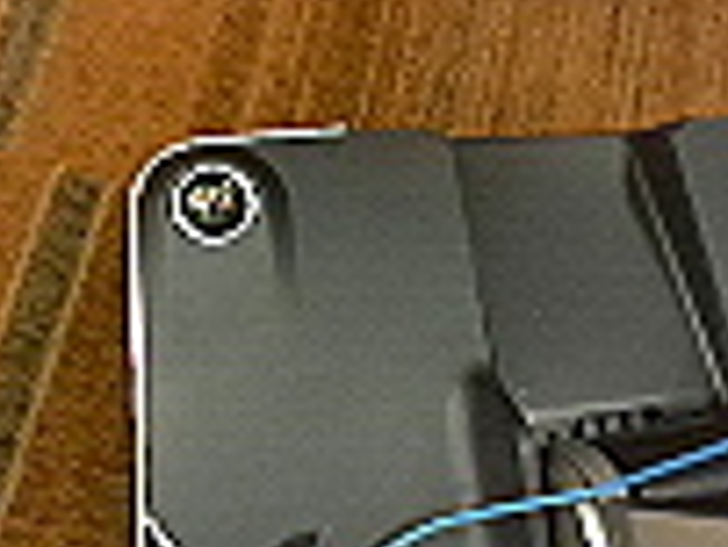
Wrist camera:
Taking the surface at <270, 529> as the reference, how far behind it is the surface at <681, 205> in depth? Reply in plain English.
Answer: It's 98 mm farther away.
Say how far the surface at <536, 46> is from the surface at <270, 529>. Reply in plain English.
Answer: That's roughly 681 mm.
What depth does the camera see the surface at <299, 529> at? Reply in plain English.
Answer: About 400 mm.
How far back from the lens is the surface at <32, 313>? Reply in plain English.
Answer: Depth: 696 mm.
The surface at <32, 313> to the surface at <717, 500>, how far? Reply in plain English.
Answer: Around 644 mm.
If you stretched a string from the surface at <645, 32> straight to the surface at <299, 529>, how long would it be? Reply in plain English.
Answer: I get 784 mm.
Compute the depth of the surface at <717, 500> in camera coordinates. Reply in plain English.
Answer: Roughly 306 mm.
